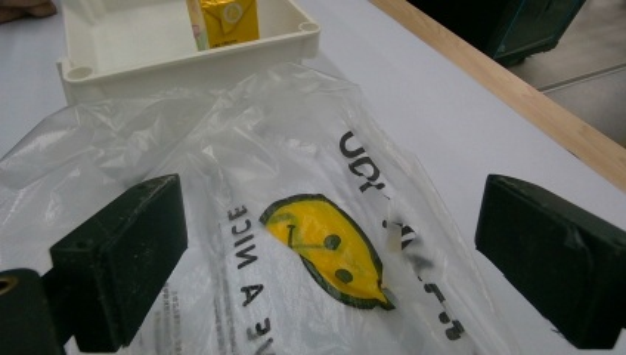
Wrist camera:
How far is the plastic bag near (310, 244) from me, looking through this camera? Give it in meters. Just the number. 0.22
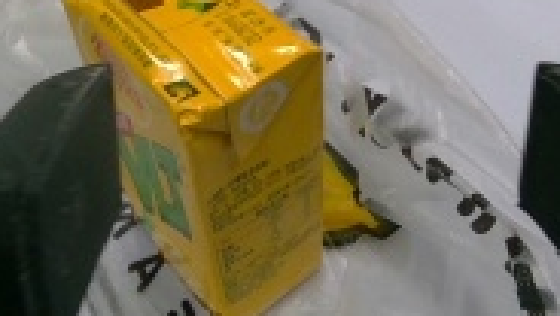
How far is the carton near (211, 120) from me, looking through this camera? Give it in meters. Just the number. 0.15
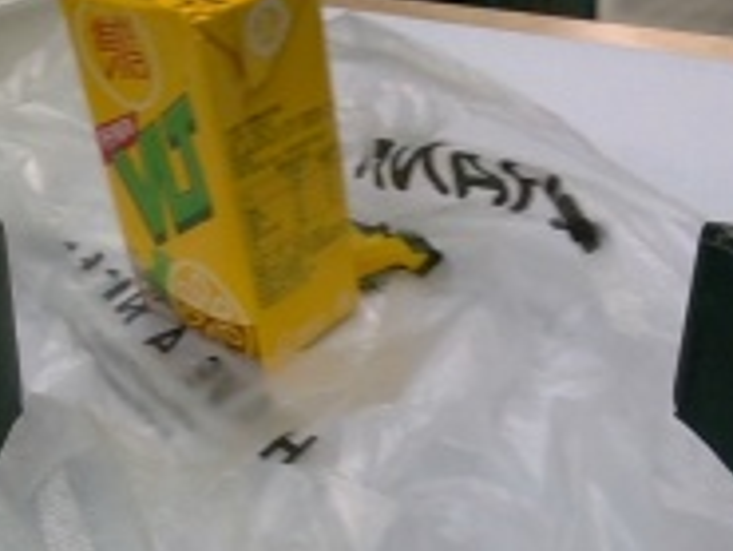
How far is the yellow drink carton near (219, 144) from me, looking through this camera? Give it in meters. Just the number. 0.21
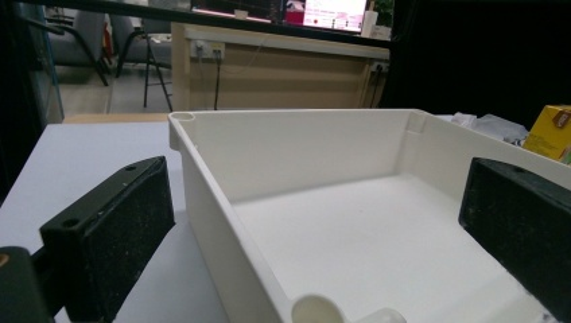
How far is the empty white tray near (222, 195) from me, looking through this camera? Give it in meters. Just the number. 0.13
